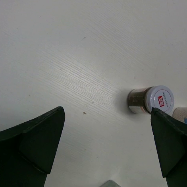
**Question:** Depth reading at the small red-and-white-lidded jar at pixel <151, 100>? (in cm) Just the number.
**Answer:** 29.9

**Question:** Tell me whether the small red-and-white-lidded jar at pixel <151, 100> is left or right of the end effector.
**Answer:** right

